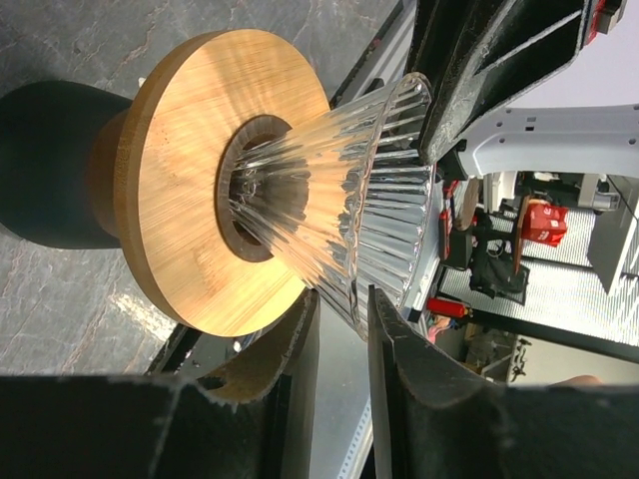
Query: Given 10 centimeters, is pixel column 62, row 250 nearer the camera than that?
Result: no
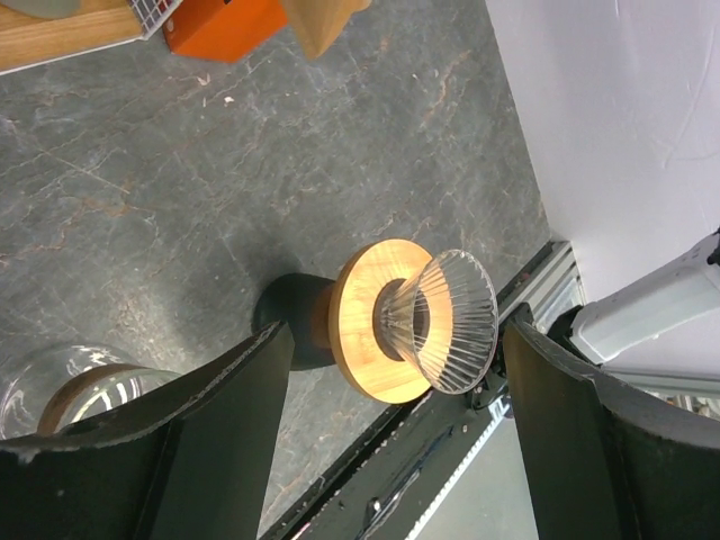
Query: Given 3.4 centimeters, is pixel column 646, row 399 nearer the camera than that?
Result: no
